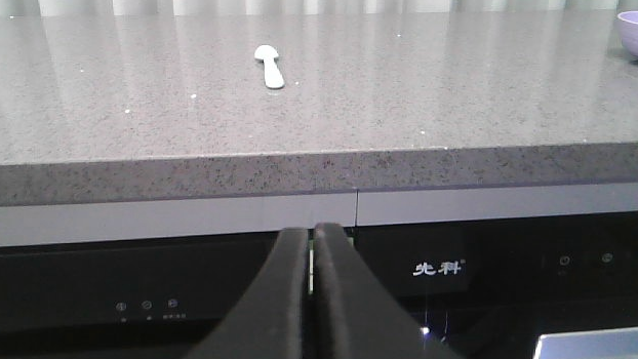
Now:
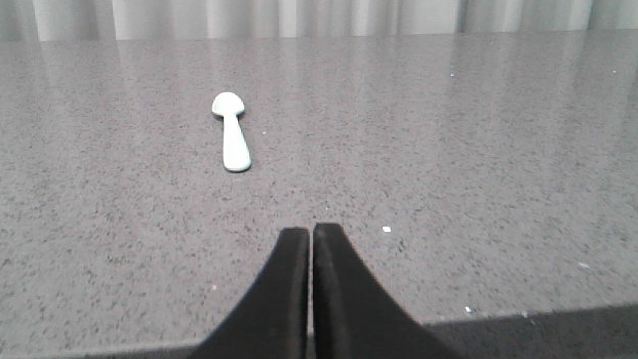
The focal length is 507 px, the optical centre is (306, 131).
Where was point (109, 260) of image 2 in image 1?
[201, 124]
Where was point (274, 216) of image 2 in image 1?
[299, 109]
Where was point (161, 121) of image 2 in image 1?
[219, 63]
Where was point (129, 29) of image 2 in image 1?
[185, 8]
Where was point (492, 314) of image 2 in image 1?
[426, 147]
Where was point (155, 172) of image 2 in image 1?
[220, 88]
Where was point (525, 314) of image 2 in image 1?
[446, 148]
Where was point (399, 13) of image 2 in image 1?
out of view
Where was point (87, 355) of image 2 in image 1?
[198, 157]
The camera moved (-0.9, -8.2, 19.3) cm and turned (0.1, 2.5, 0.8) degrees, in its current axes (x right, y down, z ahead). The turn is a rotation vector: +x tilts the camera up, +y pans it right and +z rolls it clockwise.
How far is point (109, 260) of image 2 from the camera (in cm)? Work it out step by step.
In image 1: (201, 124)
Lens distortion: small
Without the rotation = (201, 124) rotated by (-0.1, -2.5, -0.8) degrees = (178, 126)
Parallax in y = 126 - 260 = -134 px
Pixels from centre = 126 - 131 = -5 px
Depth = (focal length * move down - pixels from centre * move ahead) / parallax = (507 * (-8.2) - (-5) * 19.3) / (-134) = (-4157.4 - (-96.5)) / (-134) = -4060.9 / (-134) = 30.3 cm
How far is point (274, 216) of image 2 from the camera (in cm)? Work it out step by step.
In image 1: (299, 109)
Lens distortion: small
Without the rotation = (299, 109) rotated by (-0.1, -2.5, -0.8) degrees = (277, 110)
Parallax in y = 110 - 216 = -106 px
Pixels from centre = 110 - 131 = -21 px
Depth = (focal length * move down - pixels from centre * move ahead) / parallax = (507 * (-8.2) - (-21) * 19.3) / (-106) = (-4157.4 - (-405.3)) / (-106) = -3752.1 / (-106) = 35.4 cm
